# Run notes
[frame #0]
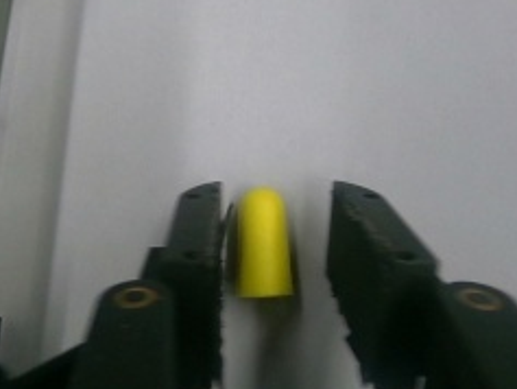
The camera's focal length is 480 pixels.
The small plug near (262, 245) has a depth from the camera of 10.3cm.
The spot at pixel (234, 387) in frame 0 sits 10.8cm from the camera.
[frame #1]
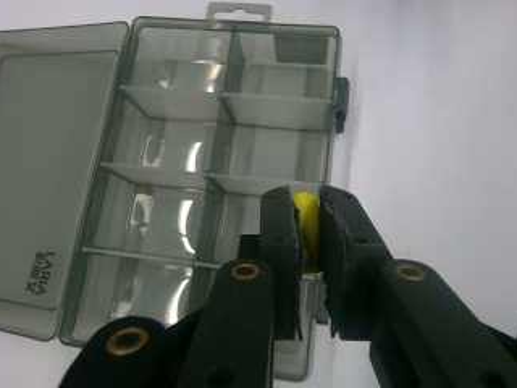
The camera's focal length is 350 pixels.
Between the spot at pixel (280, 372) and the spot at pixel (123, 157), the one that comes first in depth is the spot at pixel (280, 372).
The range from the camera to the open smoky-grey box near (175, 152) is 24.4cm.
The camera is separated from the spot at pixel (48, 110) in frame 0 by 11.8cm.
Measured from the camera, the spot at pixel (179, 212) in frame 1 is 23.5cm away.
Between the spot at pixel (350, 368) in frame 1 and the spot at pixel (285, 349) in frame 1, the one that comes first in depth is the spot at pixel (285, 349) in frame 1.
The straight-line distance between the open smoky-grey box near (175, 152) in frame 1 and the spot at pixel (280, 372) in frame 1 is 15.3cm.
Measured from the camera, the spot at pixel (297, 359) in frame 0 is 11.0cm away.
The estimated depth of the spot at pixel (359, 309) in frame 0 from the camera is 8.1cm.
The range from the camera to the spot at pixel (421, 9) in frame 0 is 12.8cm.
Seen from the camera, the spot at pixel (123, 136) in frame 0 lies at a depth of 11.8cm.
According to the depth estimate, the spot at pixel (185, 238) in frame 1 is 23.1cm from the camera.
